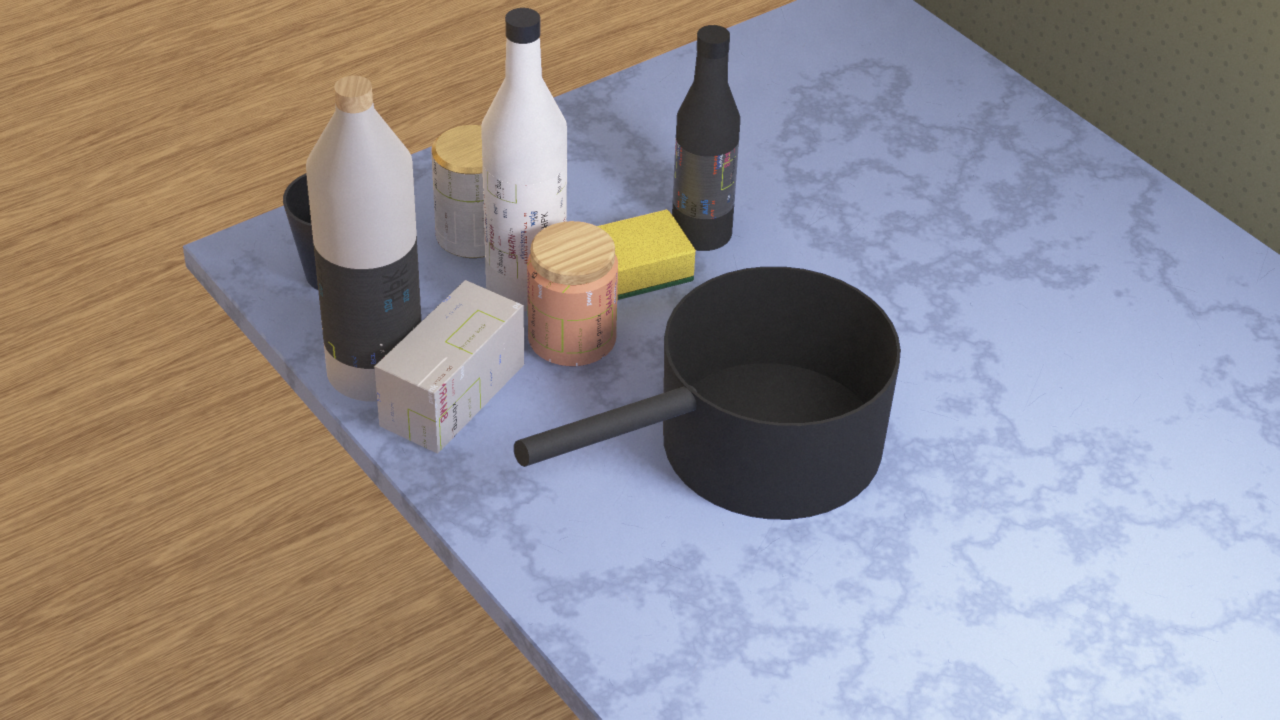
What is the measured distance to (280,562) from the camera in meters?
2.884

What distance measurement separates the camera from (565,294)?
6.096 ft

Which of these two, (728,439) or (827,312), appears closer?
(728,439)

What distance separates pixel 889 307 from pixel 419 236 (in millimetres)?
459

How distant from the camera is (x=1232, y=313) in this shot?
200.3 centimetres

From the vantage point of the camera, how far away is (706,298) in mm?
1849

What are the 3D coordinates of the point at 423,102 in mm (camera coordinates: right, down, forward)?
(-376, -447, 3668)

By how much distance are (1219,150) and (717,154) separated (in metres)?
0.510

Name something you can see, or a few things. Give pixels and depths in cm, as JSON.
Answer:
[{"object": "jar", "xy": [572, 293], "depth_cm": 185.7}]

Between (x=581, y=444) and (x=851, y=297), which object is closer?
(x=581, y=444)

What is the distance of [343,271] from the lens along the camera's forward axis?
178.3 centimetres

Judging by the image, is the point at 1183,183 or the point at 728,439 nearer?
the point at 728,439

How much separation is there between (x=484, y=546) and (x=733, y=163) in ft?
1.531

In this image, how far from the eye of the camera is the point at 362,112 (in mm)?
1706

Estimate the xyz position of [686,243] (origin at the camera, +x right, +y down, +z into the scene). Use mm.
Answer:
(44, -110, 1997)

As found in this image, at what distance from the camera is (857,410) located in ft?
5.666

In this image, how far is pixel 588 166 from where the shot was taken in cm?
214.3

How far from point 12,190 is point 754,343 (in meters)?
1.934
